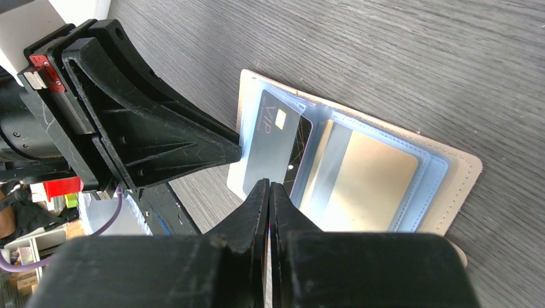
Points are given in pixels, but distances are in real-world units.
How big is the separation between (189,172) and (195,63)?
114mm

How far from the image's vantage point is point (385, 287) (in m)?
0.030

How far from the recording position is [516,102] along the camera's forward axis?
105mm

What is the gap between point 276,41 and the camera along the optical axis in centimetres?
18.7

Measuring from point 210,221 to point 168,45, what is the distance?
0.193m

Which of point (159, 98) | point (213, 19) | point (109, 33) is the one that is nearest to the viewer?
point (109, 33)

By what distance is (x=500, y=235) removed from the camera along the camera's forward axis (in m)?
0.114

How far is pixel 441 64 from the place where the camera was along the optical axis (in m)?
0.120

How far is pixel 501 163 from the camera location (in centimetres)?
11.1

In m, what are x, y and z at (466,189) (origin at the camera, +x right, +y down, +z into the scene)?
(0.083, 0.015, 0.119)

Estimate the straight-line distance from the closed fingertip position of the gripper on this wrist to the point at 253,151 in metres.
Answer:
0.063

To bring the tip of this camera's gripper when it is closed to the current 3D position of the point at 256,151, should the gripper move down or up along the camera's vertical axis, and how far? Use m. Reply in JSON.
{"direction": "up", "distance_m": 0.019}

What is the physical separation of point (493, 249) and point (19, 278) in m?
4.846

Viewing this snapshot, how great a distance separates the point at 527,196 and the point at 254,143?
0.502ft

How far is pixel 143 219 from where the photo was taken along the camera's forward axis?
1.394 feet

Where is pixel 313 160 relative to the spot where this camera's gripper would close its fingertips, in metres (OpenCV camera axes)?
(0.027, -0.014, 0.021)

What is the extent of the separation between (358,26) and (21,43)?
0.577 feet

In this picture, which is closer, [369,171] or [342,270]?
[342,270]

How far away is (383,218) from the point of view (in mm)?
144

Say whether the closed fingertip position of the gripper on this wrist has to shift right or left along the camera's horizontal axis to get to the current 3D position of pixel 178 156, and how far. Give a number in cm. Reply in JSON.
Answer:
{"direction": "left", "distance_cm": 6.7}

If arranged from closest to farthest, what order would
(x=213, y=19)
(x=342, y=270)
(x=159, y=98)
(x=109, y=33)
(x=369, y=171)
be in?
(x=342, y=270) < (x=369, y=171) < (x=109, y=33) < (x=159, y=98) < (x=213, y=19)

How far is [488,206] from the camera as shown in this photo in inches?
4.55

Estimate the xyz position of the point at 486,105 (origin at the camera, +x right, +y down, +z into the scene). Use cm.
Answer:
(8.6, -2.0, 11.1)

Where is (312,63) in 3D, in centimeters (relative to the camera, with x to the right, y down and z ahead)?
(2.3, -5.6, 16.8)

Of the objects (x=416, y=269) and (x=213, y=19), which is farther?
(x=213, y=19)

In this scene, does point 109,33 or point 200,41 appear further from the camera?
point 200,41

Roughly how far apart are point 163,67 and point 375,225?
0.280 m
